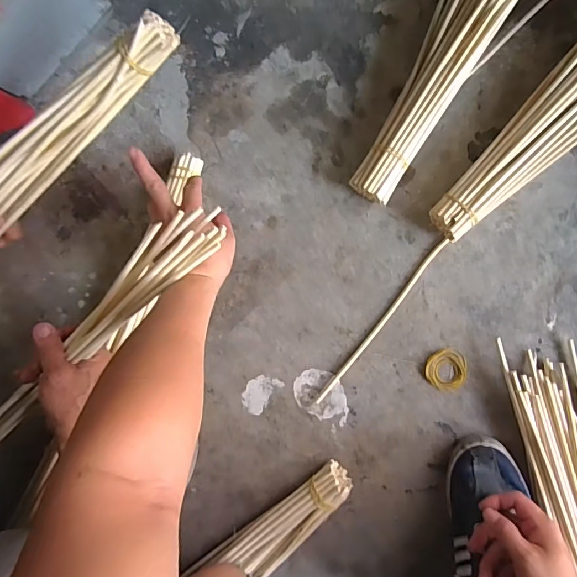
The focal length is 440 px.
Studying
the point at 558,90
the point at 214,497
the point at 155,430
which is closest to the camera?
the point at 155,430

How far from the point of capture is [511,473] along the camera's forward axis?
530mm

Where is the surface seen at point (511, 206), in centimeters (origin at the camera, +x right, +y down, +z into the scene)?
(30.1, -11.0, 55.3)

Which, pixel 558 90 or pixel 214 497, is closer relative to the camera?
pixel 558 90

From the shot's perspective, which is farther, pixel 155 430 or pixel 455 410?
pixel 455 410

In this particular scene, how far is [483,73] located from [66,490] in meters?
0.620

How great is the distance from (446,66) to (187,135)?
361mm

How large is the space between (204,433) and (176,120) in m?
0.442

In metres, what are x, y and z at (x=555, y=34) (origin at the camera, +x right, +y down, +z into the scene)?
(0.357, -0.339, 0.529)

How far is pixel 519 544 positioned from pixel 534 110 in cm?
49.7

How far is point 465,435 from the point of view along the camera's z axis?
0.572 metres

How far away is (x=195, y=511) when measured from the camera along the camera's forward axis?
0.643 m

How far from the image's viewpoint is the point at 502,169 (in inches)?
20.02

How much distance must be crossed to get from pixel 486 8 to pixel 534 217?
0.268 meters

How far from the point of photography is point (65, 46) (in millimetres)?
641

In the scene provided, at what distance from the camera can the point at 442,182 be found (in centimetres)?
56.8

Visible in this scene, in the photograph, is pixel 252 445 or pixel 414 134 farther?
pixel 252 445

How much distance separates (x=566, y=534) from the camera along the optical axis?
1.705ft

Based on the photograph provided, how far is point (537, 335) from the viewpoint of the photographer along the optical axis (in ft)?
1.822

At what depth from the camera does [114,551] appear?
0.252 metres

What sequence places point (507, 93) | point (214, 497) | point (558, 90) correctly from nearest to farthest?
point (558, 90)
point (507, 93)
point (214, 497)

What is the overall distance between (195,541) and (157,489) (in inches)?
16.16

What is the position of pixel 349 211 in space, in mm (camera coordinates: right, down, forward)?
(87, -108, 597)
